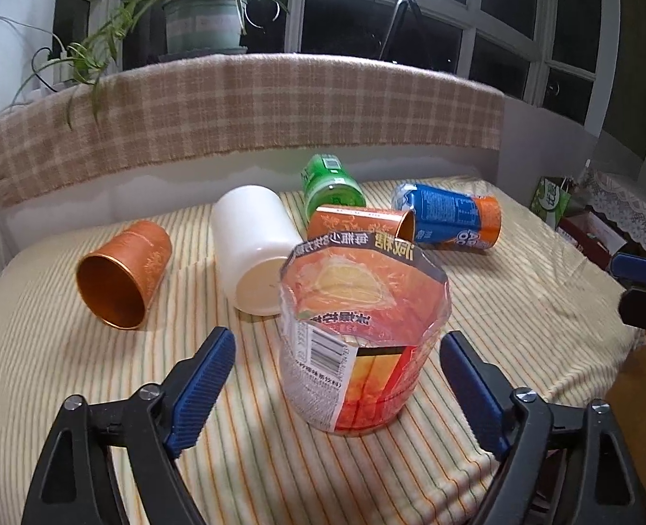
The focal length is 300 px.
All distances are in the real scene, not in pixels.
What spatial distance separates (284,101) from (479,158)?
421 millimetres

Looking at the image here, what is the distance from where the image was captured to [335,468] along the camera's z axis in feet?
0.456

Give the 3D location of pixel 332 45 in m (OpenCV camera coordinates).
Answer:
(0.027, -0.837, 0.920)

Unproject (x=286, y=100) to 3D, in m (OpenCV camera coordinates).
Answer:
(-0.049, -0.207, 0.337)

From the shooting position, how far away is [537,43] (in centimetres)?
107.5

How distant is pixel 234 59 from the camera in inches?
11.20

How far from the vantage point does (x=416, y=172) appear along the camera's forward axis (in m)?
0.484

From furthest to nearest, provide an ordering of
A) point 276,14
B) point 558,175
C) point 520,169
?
point 276,14 > point 558,175 > point 520,169

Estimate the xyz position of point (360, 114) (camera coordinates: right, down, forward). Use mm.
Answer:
(52, -211, 384)

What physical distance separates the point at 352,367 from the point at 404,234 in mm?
183

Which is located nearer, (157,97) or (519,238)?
(157,97)

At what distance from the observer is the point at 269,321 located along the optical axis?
8.82 inches

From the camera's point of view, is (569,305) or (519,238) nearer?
(569,305)

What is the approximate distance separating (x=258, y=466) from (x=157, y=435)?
0.362 ft

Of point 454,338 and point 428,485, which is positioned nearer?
point 454,338

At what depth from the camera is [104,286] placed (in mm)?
206

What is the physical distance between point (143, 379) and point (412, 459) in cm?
18.4

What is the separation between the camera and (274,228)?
0.690 feet

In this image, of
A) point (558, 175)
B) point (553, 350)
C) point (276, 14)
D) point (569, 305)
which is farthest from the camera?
point (276, 14)

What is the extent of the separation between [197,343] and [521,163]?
76.0 centimetres

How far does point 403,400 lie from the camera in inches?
5.63

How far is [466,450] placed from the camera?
0.471 ft

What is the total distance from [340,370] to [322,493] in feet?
0.281
